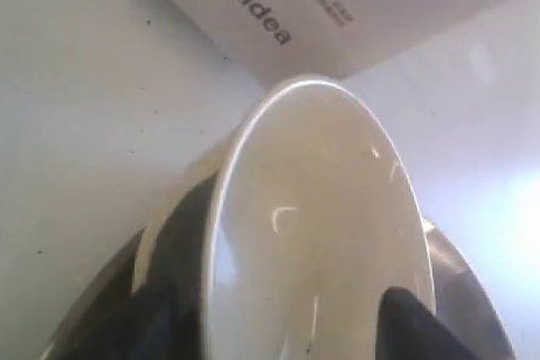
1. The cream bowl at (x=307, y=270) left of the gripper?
nope
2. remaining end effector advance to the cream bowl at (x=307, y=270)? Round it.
approx. 3 in
